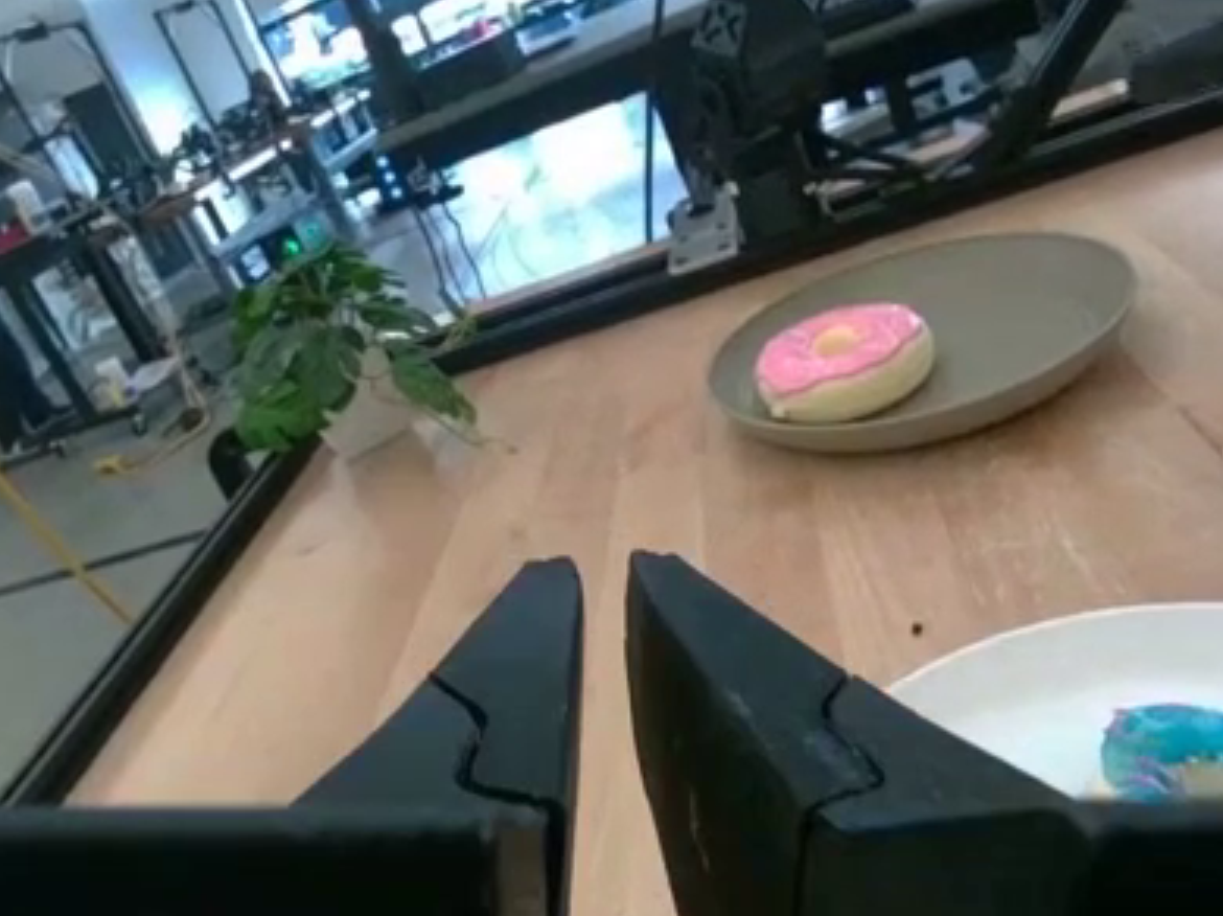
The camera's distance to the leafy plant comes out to 664 mm.
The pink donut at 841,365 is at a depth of 458 mm.
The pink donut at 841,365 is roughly 77 mm across.
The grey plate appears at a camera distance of 493 mm.
